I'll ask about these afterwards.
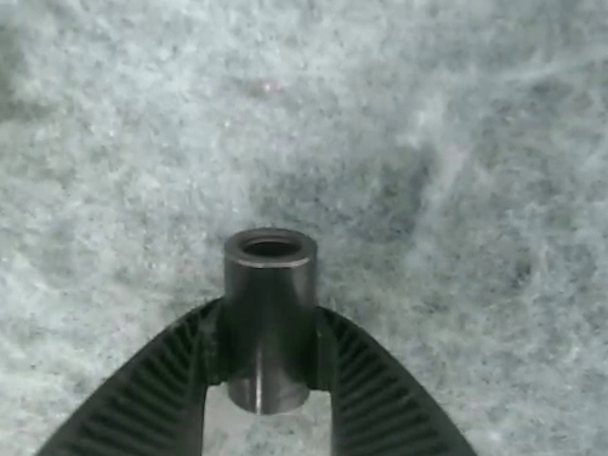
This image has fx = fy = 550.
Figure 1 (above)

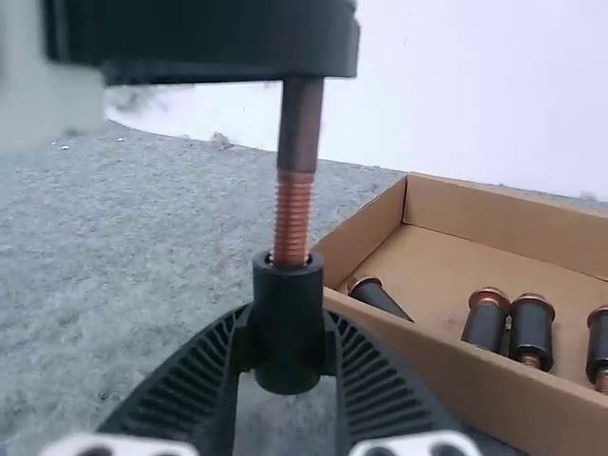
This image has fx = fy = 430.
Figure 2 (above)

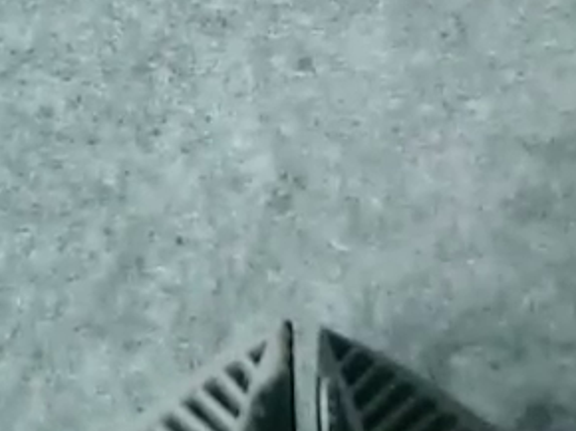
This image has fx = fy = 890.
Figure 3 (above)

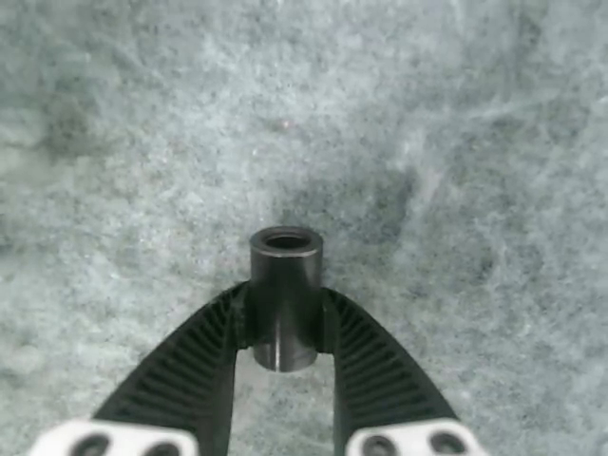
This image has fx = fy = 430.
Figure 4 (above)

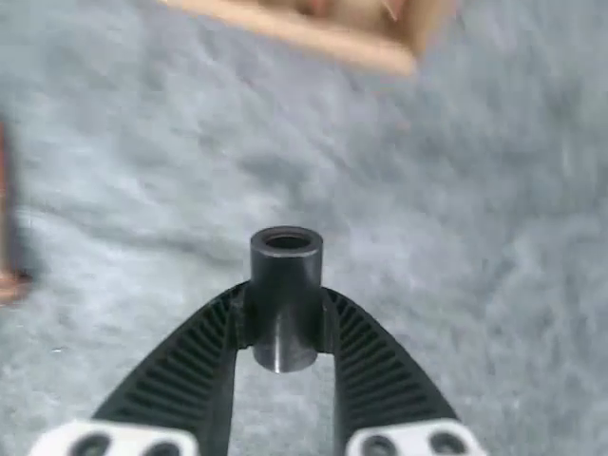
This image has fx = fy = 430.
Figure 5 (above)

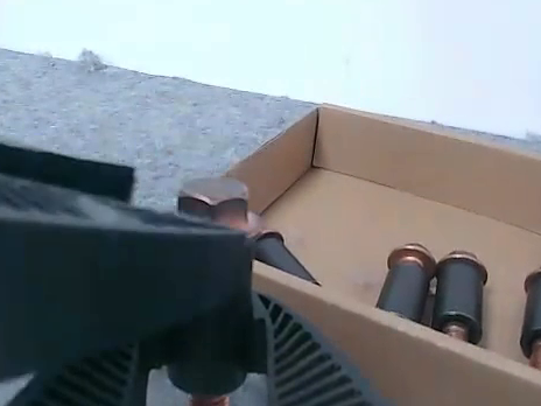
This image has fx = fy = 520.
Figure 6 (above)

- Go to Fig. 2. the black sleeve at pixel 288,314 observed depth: 0.108 metres
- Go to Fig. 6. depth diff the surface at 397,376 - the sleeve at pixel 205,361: 0.069 metres
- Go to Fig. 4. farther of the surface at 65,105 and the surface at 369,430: the surface at 65,105
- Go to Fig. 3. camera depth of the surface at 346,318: 0.179 metres
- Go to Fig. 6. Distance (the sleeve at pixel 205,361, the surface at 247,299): 0.015 metres
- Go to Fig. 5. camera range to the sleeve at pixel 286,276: 0.102 metres
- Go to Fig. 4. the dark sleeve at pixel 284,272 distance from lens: 0.107 metres
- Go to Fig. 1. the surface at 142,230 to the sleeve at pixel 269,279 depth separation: 0.023 metres
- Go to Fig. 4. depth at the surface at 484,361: 0.140 metres
